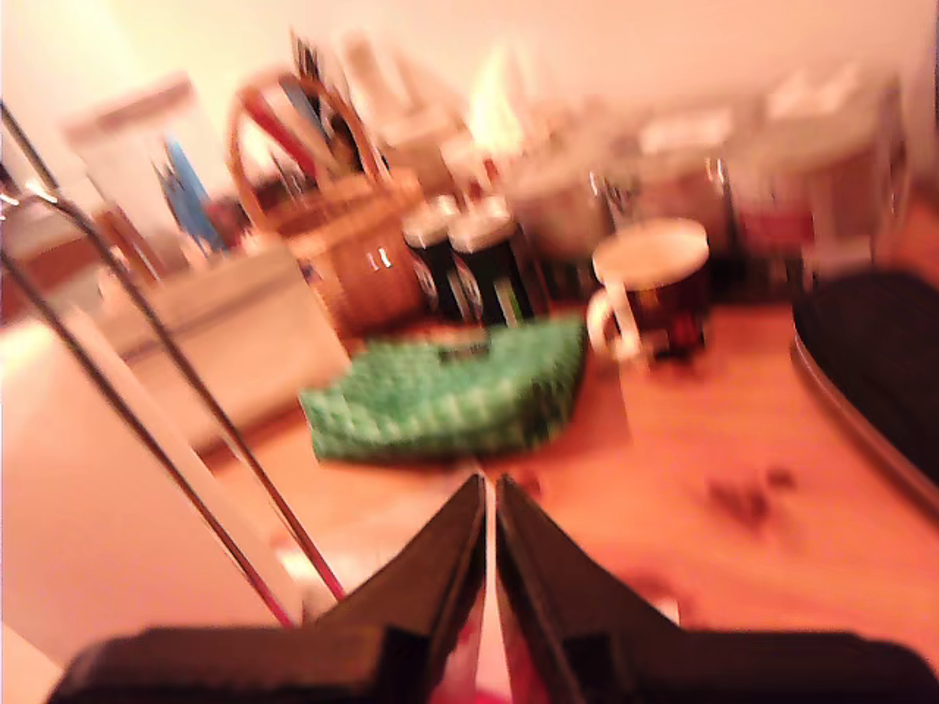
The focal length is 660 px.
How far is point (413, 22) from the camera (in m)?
0.790
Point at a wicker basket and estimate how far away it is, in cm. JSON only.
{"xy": [341, 228], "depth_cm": 64.5}
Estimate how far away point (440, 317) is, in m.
0.659
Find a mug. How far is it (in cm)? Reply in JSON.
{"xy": [669, 321], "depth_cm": 47.6}
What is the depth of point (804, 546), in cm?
33.8
